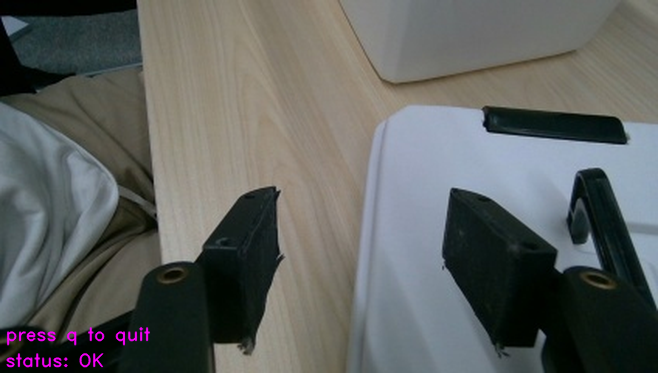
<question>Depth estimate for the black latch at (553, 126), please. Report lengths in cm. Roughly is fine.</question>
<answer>17cm</answer>
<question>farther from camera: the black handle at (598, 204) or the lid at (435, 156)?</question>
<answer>the lid</answer>
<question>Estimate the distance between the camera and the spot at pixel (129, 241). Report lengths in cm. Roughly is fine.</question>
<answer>29cm</answer>
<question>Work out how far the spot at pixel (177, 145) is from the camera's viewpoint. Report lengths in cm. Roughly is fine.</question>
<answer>21cm</answer>
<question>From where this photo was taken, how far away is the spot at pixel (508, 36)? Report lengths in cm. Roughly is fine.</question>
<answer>21cm</answer>
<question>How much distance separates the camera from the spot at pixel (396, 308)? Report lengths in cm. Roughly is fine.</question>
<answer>13cm</answer>
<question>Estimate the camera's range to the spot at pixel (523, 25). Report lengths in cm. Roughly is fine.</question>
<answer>21cm</answer>
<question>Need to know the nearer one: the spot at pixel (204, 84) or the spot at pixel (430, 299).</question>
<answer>the spot at pixel (430, 299)</answer>
